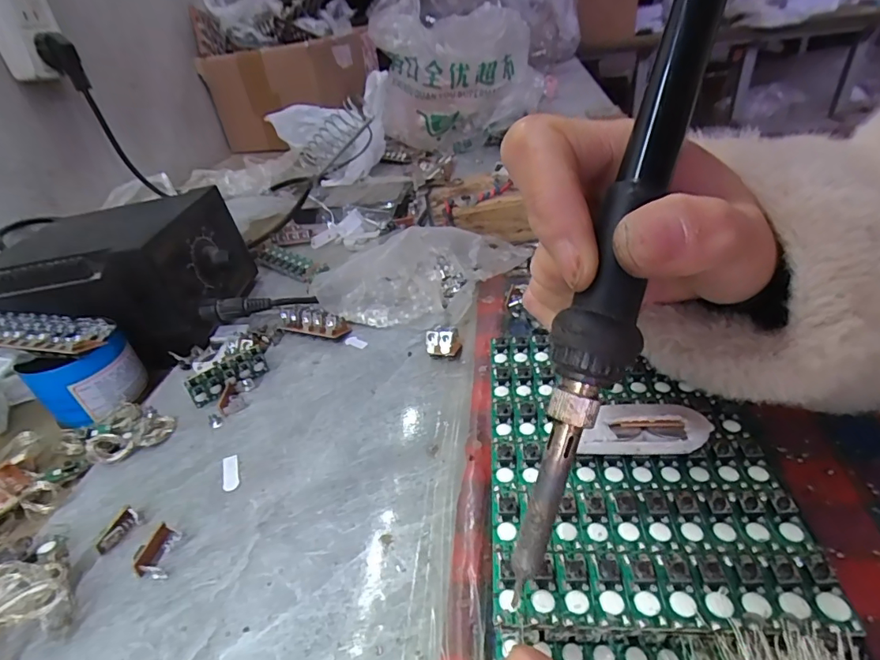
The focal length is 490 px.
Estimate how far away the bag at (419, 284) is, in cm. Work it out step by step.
Opposite edges: (309, 289), (529, 252)
True size ≈ 16.0 cm
Size in the image = √((529 - 309)² + (289 - 252)²) = 223 px
Depth = focal length · true size / size in the image = 490 · 16.0 / 223 = 35.2 cm
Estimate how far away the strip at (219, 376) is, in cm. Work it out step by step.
Opposite edges: (189, 395), (264, 354)
True size ≈ 5.2 cm
Size in the image = √((264 - 189)² + (395 - 354)²) = 85 px
Depth = focal length · true size / size in the image = 490 · 5.2 / 85 = 30.0 cm
